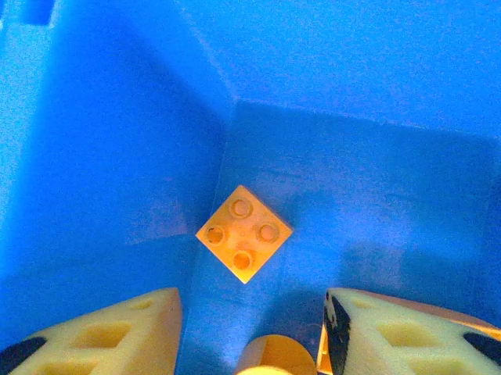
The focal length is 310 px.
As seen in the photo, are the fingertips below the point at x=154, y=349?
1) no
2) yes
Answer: 1) no
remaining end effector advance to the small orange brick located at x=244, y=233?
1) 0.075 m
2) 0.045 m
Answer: 2) 0.045 m
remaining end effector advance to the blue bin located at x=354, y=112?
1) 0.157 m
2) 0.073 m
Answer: 2) 0.073 m
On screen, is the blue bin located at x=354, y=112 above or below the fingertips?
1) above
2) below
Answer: 1) above
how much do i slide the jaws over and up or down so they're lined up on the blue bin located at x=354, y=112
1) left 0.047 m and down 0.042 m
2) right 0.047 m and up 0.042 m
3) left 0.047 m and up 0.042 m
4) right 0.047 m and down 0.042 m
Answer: 2) right 0.047 m and up 0.042 m
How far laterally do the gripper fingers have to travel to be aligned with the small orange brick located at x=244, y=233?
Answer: left 0.003 m
